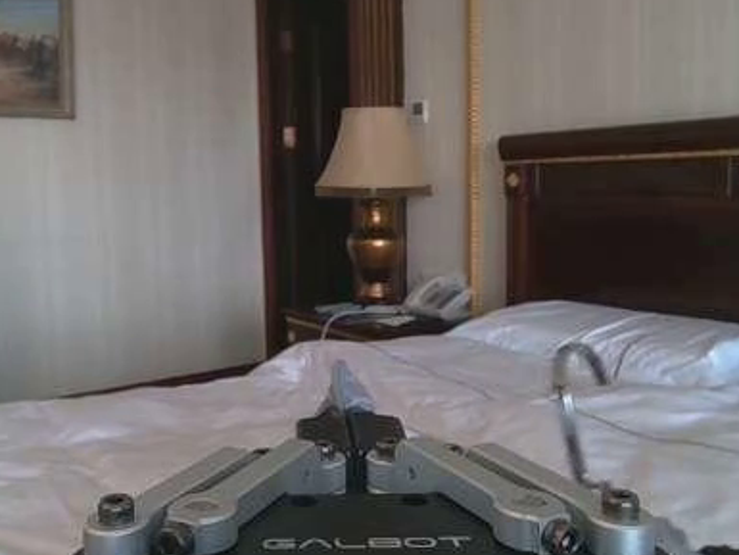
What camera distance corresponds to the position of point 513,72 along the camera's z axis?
2.567m

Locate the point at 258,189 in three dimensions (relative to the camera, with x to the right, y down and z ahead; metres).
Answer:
(-0.600, -0.475, 4.011)

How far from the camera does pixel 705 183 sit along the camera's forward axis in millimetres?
2040

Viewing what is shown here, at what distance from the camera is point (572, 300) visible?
2.415 m

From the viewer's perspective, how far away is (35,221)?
10.955ft

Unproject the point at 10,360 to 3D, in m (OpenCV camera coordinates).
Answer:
(-1.641, 0.378, 3.330)

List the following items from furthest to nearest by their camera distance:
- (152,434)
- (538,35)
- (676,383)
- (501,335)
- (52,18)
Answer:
(52,18), (538,35), (501,335), (676,383), (152,434)

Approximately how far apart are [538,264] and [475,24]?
34.69 inches

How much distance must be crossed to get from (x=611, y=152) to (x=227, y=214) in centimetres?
221.9

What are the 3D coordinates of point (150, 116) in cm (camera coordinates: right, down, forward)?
(-107.7, -79.5, 361.7)

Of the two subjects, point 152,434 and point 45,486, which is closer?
point 45,486

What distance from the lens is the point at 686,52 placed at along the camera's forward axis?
2091 mm

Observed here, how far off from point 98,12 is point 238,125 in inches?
34.89

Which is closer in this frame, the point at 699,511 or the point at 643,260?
the point at 699,511

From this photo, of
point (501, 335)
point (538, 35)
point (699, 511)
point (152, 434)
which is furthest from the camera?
point (538, 35)

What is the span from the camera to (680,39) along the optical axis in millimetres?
2102

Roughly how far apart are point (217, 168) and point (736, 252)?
2580mm

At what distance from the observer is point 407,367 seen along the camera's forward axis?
1.640m

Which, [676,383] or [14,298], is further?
[14,298]

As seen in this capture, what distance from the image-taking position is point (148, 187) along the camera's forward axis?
364.9 cm

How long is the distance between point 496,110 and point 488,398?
4.872ft

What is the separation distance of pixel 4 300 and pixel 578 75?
2.577 meters

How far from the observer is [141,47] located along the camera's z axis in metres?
3.547
